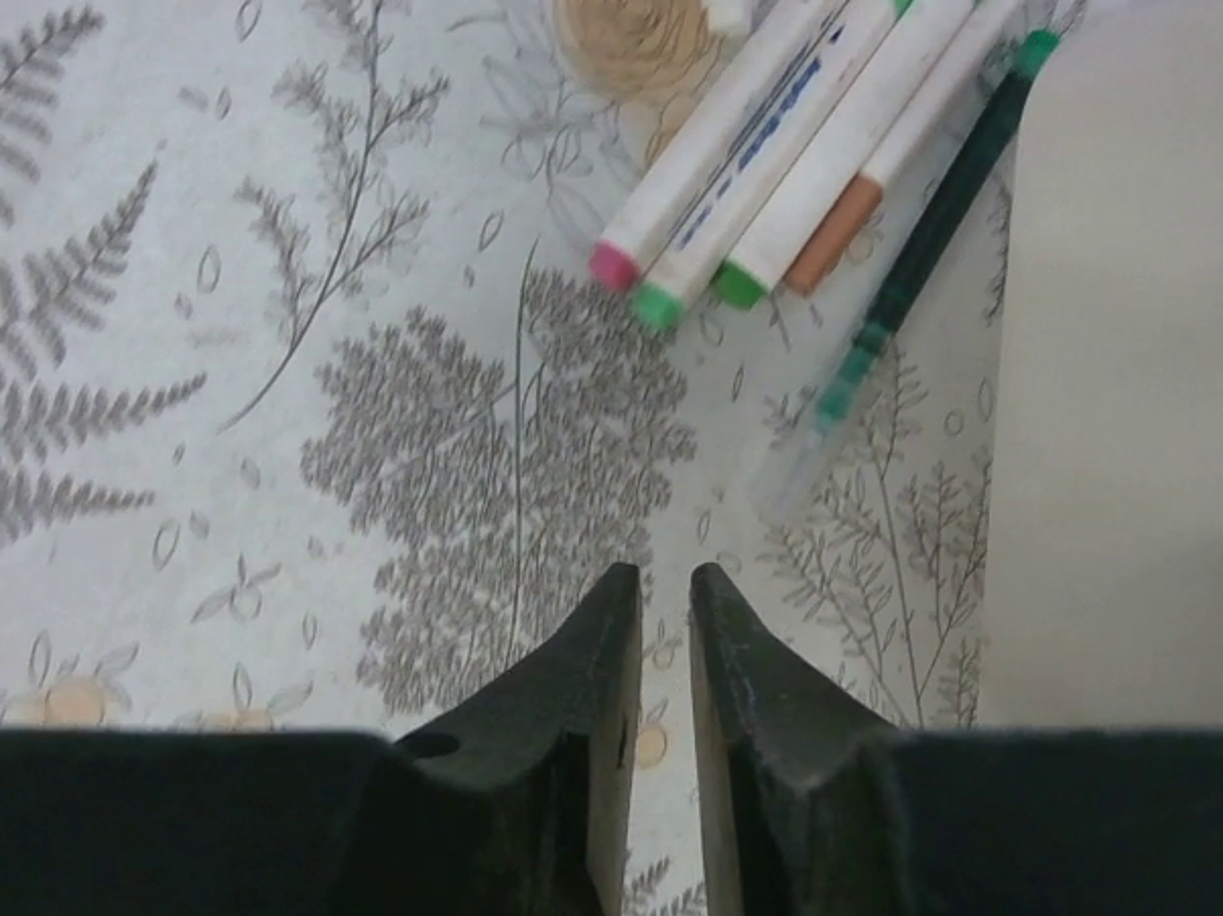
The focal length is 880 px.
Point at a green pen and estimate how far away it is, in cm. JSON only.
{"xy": [998, 122], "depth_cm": 22.0}
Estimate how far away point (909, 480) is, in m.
0.238
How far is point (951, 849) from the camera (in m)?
0.031
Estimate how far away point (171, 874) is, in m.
0.030
